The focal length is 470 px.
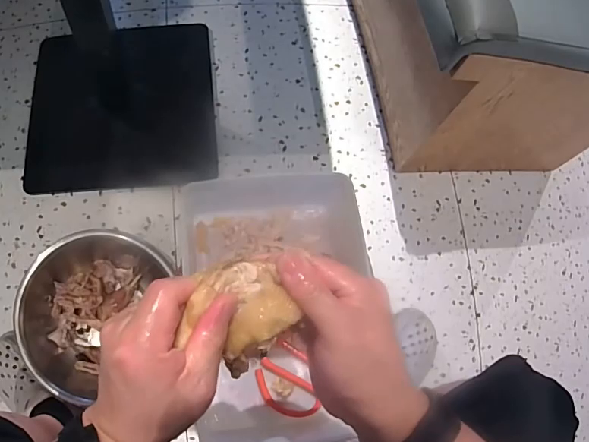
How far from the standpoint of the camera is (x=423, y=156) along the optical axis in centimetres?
88.9

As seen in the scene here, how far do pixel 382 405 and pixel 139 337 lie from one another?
0.16 m

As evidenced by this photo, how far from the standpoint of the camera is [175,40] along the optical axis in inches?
37.17

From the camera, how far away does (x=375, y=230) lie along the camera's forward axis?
90.9 centimetres

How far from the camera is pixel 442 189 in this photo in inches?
37.78

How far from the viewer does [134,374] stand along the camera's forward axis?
248mm

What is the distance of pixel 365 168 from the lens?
3.078 ft

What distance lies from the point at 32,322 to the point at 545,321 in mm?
1043

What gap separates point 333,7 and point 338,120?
1.029 feet

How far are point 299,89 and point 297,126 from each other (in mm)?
90

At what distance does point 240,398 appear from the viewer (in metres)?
0.53

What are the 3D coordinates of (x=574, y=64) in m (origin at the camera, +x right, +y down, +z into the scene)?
(0.405, -0.215, 0.548)

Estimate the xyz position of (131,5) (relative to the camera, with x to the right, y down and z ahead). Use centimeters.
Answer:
(-36.1, -50.8, 95.6)

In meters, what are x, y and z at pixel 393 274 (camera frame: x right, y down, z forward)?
(0.193, 0.103, 0.892)

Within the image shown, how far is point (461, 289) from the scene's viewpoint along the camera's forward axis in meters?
0.90

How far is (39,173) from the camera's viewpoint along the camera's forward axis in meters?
0.80
